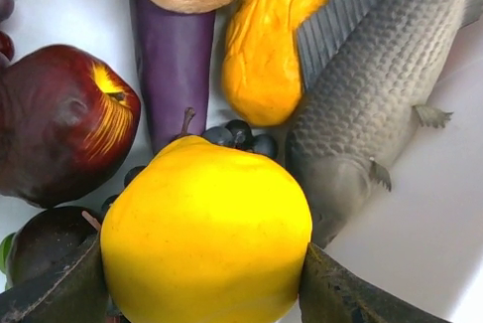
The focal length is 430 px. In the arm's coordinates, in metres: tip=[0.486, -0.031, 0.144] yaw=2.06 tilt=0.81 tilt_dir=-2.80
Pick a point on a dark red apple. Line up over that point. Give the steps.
Dark red apple: at (61, 108)
Going straight down, the gripper lands at: (204, 249)
Offset right in the image: about -0.058 m
Offset up in the image: about 0.055 m
Image right, in the arm's axes = (cos(yaw), sin(yaw)) = (cos(2.06), sin(2.06)) = (-0.470, 0.883)
Image up, in the arm's axes = (-sin(yaw), cos(yaw)) = (-0.883, -0.470)
Move = offset right * image right + offset up * image up = -0.058 * (-0.470, 0.883) + 0.055 * (-0.883, -0.470) = (-0.021, -0.077) m
Target = tip + move = (0.486, -0.031) + (-0.021, -0.077) = (0.465, -0.108) m
Length of the move = sqrt((-0.021)^2 + (-0.077)^2) = 0.080 m
Lined up before the move (within 0.02 m)? 0.080 >= 0.02, so no
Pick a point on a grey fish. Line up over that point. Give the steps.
Grey fish: at (377, 37)
Going straight down, the gripper lands at: (204, 249)
Offset right in the image: about 0.088 m
Offset up in the image: about 0.089 m
Image right, in the arm's axes = (cos(yaw), sin(yaw)) = (cos(2.06), sin(2.06)) = (-0.470, 0.883)
Image up, in the arm's axes = (-sin(yaw), cos(yaw)) = (-0.883, -0.470)
Move = offset right * image right + offset up * image up = 0.088 * (-0.470, 0.883) + 0.089 * (-0.883, -0.470) = (-0.120, 0.036) m
Target = tip + move = (0.486, -0.031) + (-0.120, 0.036) = (0.366, 0.005) m
Length of the move = sqrt((-0.120)^2 + 0.036^2) = 0.125 m
Lined up before the move (within 0.02 m)? 0.125 >= 0.02, so no
